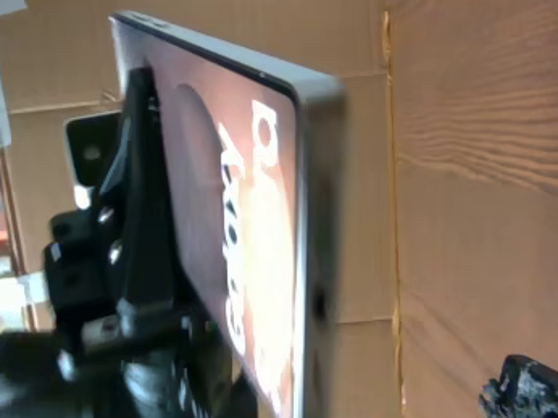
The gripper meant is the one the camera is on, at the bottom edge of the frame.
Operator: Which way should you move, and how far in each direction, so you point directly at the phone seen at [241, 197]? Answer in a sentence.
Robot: To line the gripper up with the phone seen at [241, 197], it should move 0.2 inches to the right and 1.1 inches up.
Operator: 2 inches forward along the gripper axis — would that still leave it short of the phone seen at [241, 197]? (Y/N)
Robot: N
